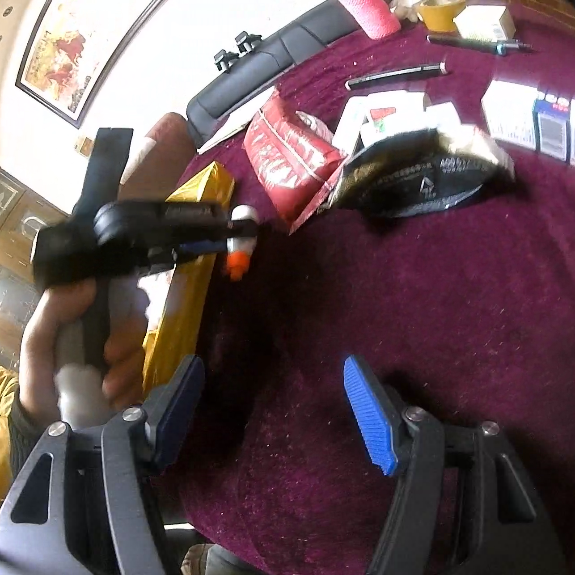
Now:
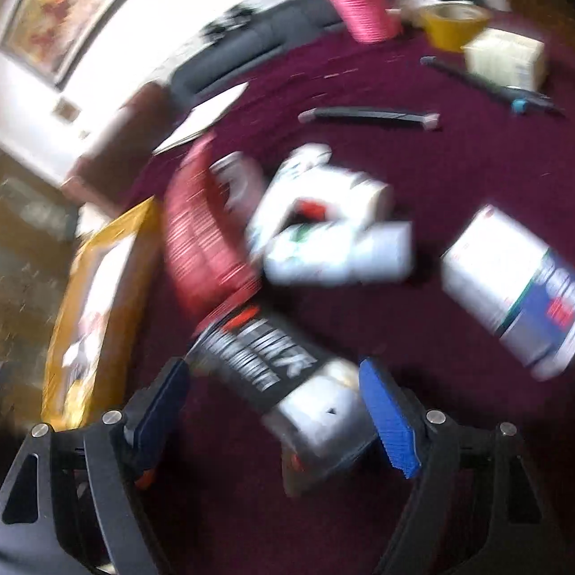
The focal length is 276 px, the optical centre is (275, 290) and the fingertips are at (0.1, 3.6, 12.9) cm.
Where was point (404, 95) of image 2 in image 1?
[418, 59]
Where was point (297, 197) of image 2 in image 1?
[369, 109]
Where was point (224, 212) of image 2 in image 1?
[309, 132]
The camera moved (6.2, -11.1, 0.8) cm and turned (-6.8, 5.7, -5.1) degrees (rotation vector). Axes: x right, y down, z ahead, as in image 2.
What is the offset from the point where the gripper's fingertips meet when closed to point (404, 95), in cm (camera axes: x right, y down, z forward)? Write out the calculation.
Match in image 1: (418, 59)
Lens distortion: too large to triangulate
Estimated depth: about 19.9 cm
Right of the camera: about 12.8 cm
Down from the camera: about -19.2 cm
From the fingertips = (right, down, depth) - fingertips = (12.8, -19.2, 19.9) - (0.1, 3.6, 12.9) = (12.7, -22.8, 7.0) cm
Would the fingertips close on that exact spot? no
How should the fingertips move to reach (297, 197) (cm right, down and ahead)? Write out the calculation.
Match in image 1: (369, 109)
Lens distortion: too large to triangulate
Estimated depth: about 17.3 cm
Right of the camera: about 1.4 cm
Down from the camera: about -6.1 cm
From the fingertips = (right, down, depth) - fingertips = (1.4, -6.1, 17.3) - (0.1, 3.6, 12.9) = (1.3, -9.7, 4.4) cm
Would the fingertips close on that exact spot? no
